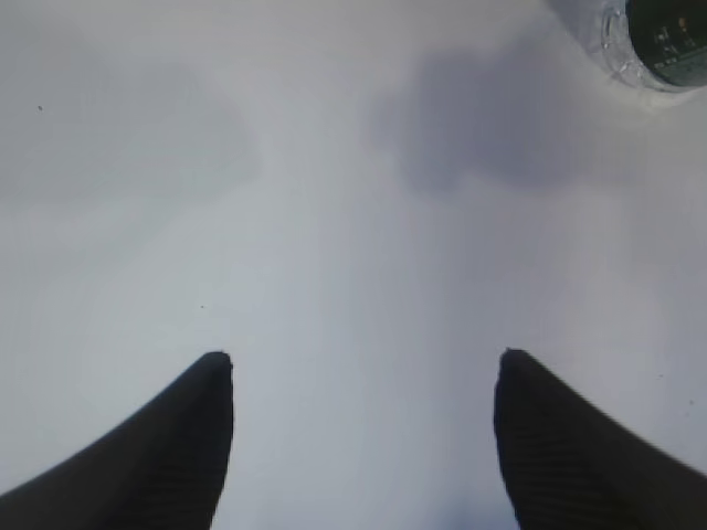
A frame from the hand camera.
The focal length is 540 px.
Q1. Tell me how far it is between the point at (x=389, y=107) and the point at (x=546, y=104). (in millimetres) Digits only.
A1. 75

Q2. The point at (x=84, y=261) — depth? (in millimetres) Digits only.
A2. 261

Q3. how far away is the point at (x=546, y=104) from the camera in this shot
(in millimetres) Digits only.
A3. 261

Q4. How far from the camera would you say the point at (x=389, y=107) is? (in millimetres) Digits only.
A4. 257

